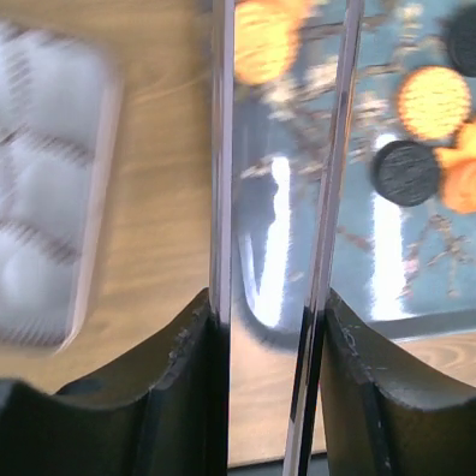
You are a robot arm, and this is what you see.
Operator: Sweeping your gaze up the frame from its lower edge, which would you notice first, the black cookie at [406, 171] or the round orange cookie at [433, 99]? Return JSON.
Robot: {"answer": "the black cookie"}
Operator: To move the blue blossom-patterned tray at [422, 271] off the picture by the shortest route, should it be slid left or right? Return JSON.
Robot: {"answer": "right"}
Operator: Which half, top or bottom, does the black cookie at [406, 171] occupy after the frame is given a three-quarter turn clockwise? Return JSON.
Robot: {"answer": "top"}
